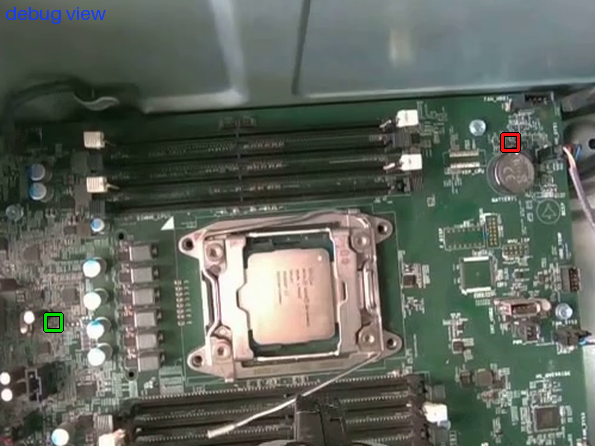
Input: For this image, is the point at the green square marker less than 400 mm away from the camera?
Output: Yep
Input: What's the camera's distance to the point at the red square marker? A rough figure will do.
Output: About 237 mm from the camera.
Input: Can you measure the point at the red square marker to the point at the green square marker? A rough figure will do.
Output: My estimate is 241 mm.
